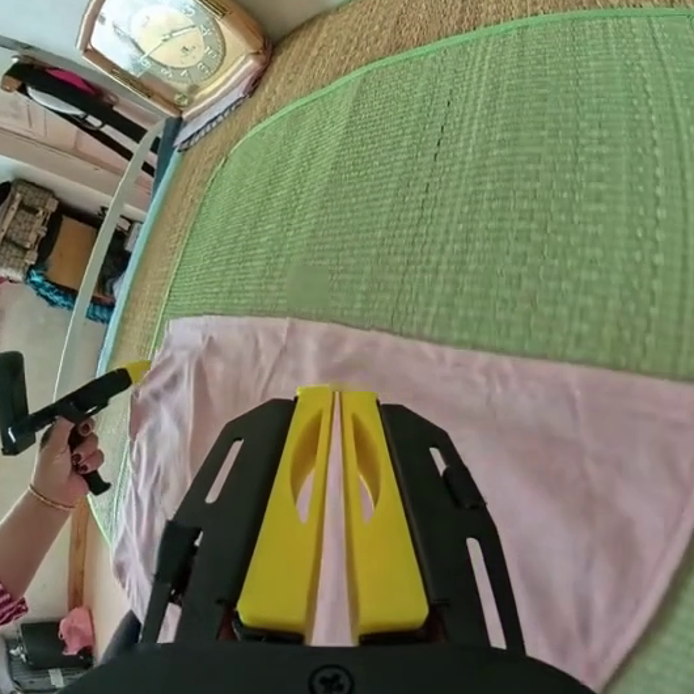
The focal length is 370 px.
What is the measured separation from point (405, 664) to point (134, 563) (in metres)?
0.548

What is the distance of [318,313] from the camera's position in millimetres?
320

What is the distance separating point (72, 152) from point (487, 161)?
78.18 inches

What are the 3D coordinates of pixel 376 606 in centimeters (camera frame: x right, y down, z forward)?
(0.6, 4.7, 5.6)

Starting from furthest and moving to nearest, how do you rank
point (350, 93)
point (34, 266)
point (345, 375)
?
point (34, 266) > point (350, 93) > point (345, 375)

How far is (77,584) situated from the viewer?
7.730 ft

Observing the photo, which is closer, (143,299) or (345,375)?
(345,375)

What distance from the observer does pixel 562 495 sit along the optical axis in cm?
15.5

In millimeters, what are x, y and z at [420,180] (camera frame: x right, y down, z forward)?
(60, -136, 282)

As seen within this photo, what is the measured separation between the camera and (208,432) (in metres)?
0.374

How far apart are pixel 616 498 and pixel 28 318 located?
10.502 feet

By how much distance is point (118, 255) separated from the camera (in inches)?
75.66

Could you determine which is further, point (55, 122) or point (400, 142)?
point (55, 122)

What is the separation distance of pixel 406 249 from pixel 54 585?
4.038 meters

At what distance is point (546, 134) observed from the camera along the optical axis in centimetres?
21.7

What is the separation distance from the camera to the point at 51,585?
2.215 m

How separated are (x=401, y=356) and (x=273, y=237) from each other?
0.770 feet

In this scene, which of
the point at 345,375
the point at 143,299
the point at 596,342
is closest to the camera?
the point at 596,342

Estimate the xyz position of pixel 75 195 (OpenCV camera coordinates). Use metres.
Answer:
(-1.492, -0.903, 1.645)

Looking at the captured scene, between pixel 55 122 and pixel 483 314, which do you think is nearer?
pixel 483 314

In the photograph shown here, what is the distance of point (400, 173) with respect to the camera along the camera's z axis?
29.8 centimetres

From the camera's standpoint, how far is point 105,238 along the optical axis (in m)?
0.809

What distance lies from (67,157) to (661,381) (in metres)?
2.211
